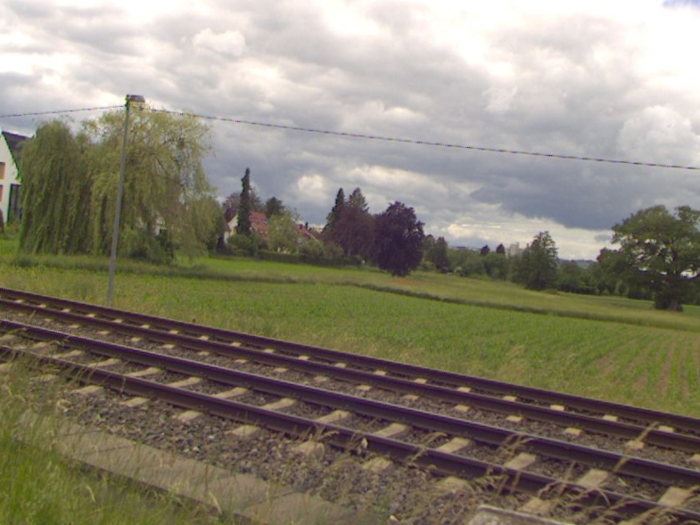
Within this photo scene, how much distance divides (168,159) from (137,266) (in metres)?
9.80

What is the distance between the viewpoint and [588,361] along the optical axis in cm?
3992

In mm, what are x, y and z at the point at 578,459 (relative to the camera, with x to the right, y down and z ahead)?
(2028, 1695, 7823)

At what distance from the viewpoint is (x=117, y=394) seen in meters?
8.67

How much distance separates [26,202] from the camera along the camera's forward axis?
2689 inches

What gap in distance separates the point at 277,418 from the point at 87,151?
67.5 metres

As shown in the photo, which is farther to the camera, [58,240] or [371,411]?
[58,240]

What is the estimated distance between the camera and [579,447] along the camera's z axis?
8.60m

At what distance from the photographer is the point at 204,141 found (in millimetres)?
69507

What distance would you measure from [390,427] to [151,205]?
2372 inches

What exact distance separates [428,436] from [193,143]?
2537 inches

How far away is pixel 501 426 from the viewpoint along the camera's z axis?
904 cm

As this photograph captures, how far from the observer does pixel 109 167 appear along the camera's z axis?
225ft

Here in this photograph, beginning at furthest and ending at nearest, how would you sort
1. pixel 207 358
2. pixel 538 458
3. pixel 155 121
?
1. pixel 155 121
2. pixel 207 358
3. pixel 538 458

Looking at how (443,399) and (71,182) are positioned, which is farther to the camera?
(71,182)

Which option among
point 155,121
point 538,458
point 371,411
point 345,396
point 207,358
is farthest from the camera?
point 155,121

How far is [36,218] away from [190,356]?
60.5m

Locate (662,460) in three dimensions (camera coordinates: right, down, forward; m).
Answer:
(2.99, 1.82, 8.41)

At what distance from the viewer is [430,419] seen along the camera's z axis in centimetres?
859

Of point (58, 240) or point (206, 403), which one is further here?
point (58, 240)

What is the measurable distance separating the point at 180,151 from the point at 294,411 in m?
64.9

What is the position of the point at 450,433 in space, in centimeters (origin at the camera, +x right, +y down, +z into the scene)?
(97, 159, 844)

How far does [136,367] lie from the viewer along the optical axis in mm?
10514
